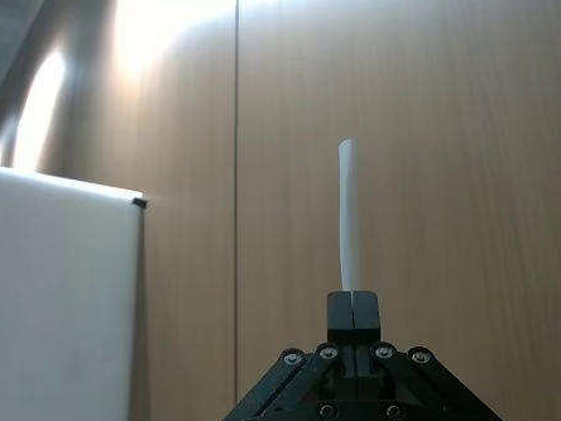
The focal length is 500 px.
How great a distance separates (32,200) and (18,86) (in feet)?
7.789

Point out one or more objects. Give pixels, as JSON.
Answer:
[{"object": "straw", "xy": [350, 213]}]

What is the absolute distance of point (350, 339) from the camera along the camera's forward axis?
0.157 m

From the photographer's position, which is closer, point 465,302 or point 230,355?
point 465,302

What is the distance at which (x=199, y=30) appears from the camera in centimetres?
98.4

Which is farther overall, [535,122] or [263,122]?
[263,122]

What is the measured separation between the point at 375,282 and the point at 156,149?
680mm

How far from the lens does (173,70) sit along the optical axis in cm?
105.6

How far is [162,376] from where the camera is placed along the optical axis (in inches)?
34.18

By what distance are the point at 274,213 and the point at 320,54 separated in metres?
0.221

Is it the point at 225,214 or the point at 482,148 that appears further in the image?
the point at 225,214

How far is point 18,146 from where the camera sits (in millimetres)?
2532

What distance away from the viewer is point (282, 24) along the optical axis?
29.17 inches

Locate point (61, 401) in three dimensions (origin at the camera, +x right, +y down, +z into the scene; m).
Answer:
(-0.362, 0.316, 0.864)

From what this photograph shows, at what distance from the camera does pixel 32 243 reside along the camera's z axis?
89.3cm

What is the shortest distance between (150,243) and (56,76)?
4.539 feet

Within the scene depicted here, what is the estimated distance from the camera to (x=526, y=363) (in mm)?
384

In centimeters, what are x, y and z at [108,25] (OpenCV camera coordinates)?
(-53.2, -57.2, 155.0)
